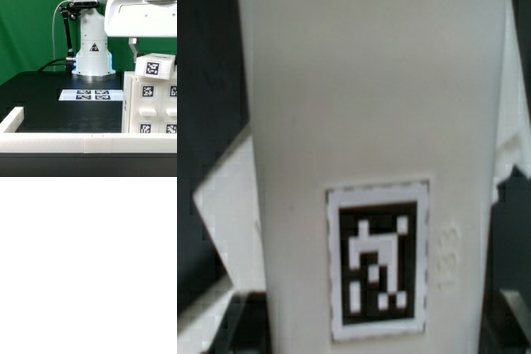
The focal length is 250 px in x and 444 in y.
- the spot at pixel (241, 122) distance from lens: 22.5 cm
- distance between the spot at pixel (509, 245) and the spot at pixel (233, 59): 28.2 cm
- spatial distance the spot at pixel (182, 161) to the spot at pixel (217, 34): 7.8 cm
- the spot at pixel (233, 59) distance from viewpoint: 21.6 cm
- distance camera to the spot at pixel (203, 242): 24.8 cm
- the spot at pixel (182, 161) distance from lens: 23.4 cm
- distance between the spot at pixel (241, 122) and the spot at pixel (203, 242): 8.4 cm
